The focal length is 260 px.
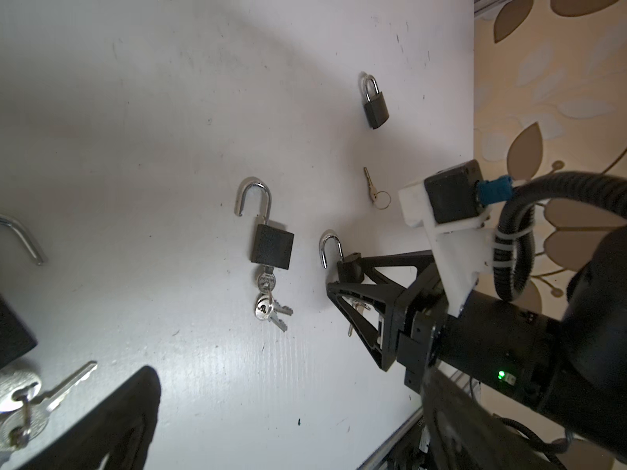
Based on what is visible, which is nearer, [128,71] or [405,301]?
[128,71]

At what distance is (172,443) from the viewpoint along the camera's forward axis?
6.21 inches

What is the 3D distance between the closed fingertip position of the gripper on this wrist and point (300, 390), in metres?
0.16

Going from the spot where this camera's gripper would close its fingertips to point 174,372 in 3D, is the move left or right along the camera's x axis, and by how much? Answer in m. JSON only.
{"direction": "left", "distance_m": 0.079}

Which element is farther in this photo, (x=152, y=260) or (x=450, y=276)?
(x=450, y=276)

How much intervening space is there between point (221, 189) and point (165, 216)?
1.65 inches

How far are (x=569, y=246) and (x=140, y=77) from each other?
71.6 cm

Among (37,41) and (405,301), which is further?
(405,301)

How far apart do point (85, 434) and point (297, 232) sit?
183 mm

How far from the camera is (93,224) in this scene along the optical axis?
0.422 feet

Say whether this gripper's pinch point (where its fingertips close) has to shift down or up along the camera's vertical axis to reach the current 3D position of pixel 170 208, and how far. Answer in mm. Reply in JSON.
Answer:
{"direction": "up", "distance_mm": 66}

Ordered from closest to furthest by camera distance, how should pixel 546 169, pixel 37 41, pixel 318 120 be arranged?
pixel 37 41 → pixel 318 120 → pixel 546 169

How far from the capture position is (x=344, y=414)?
0.28 metres

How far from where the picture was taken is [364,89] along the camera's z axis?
0.30 m

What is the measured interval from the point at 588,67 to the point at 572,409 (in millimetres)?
639

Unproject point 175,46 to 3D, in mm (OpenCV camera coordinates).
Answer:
(-87, -111, 157)

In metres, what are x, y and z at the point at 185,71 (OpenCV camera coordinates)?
(-0.083, -0.098, 0.162)

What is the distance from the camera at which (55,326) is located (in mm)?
118

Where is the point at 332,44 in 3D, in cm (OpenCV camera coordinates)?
(1.8, -17.8, 26.3)

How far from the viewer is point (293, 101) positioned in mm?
227

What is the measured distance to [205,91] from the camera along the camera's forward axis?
0.561 feet

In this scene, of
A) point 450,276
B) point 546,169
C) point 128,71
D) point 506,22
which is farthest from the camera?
point 506,22

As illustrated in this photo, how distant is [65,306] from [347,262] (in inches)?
8.35

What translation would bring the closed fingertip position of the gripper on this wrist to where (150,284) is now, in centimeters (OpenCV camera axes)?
(-8.9, -2.3, 5.5)

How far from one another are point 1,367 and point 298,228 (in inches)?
7.36

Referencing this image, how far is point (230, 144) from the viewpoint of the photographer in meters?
0.18

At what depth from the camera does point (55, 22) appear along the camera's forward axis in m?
0.12
